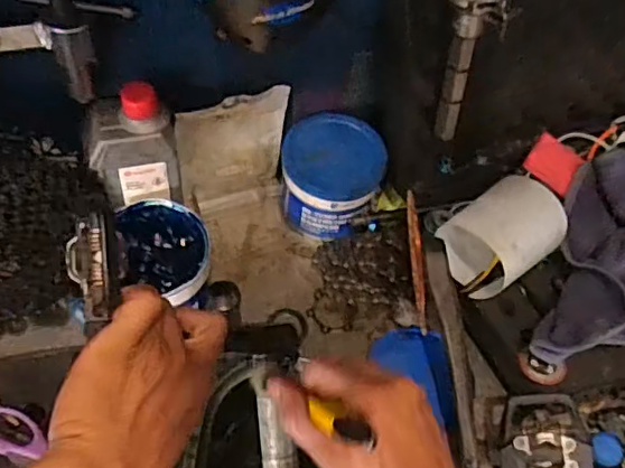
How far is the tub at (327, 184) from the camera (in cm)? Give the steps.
Edges: (333, 112), (333, 239)
True span ≈ 13.2 cm
Span in the image = 239 − 112 = 127 px
Focal length ≈ 650 px
Distance = focal length × true span / span in the image = 650 × 13.2 / 127 = 67.6 cm
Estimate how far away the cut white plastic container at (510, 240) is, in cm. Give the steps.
Edges: (451, 275), (555, 195)
True span ≈ 12.5 cm
Span in the image = √((555 − 451)² + (275 − 195)²) = 131 px
Distance = focal length × true span / span in the image = 650 × 12.5 / 131 = 62.0 cm
